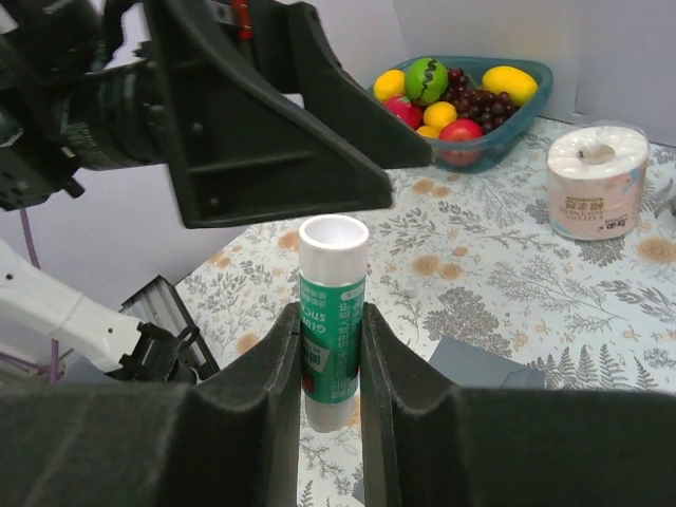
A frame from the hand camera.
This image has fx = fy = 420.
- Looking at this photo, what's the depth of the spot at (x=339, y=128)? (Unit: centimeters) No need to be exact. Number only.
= 25
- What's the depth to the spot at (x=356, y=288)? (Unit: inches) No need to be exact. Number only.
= 5
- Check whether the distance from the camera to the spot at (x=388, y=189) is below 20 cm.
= yes
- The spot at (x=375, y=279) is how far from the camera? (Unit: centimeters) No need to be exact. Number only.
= 64
